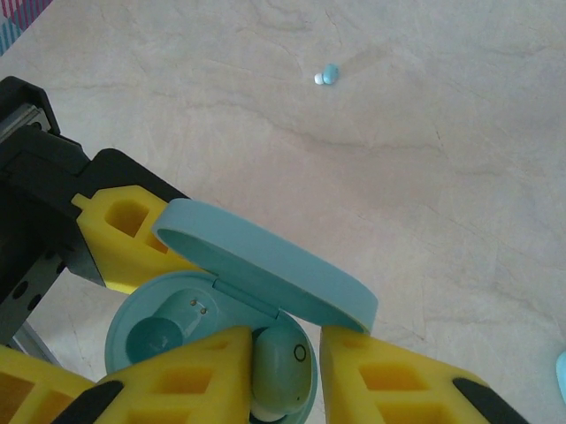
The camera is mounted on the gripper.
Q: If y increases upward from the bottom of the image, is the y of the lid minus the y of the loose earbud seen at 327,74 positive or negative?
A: negative
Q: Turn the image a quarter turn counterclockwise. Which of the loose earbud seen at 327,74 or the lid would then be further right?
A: the lid
